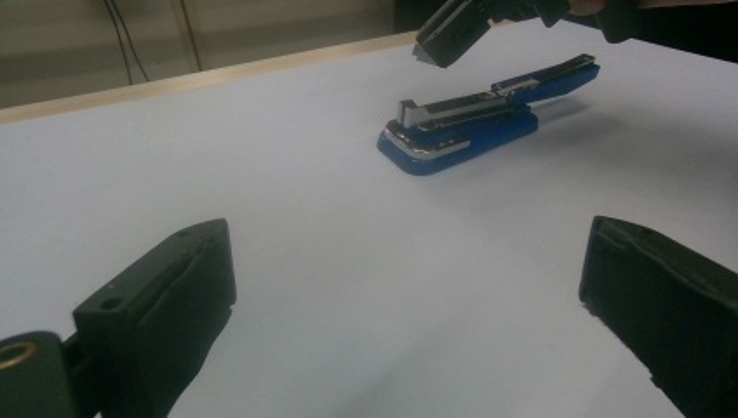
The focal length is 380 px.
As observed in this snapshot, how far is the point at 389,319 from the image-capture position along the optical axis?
0.177m

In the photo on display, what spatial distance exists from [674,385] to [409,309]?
119 millimetres

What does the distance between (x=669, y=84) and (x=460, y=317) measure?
15.65 inches

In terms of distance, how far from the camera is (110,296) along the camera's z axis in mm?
60

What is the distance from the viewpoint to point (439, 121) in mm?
269

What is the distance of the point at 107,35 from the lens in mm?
1139

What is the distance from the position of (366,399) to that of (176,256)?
4.26 inches

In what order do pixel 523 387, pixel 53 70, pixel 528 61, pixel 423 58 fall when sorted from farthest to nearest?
pixel 53 70 → pixel 528 61 → pixel 423 58 → pixel 523 387

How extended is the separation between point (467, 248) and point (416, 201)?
1.89 inches

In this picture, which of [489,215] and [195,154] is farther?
[195,154]

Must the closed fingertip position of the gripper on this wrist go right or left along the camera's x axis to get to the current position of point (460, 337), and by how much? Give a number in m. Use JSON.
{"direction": "right", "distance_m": 0.032}

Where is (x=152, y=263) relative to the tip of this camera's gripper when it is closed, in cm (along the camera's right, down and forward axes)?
(-5.0, 0.3, -4.4)

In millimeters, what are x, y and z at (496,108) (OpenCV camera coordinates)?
(99, -78, 292)

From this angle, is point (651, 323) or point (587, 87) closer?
point (651, 323)

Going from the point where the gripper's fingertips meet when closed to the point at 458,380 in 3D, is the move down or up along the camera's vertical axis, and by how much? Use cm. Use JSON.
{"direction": "down", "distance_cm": 6.4}

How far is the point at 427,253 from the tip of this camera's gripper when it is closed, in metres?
0.100

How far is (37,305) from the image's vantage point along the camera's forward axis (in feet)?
0.585

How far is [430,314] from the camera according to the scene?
180 mm

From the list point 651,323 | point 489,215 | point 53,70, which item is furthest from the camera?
point 53,70

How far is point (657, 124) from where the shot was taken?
0.330m

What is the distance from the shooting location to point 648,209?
24.2 cm

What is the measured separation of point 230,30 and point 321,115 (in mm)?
1283

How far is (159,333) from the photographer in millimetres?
64

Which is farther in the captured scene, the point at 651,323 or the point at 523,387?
the point at 523,387

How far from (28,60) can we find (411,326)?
4.598 ft

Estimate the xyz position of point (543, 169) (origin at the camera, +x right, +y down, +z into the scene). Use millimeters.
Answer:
(126, -29, 272)

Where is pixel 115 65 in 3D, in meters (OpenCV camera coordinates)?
(-0.803, -0.456, 1.187)
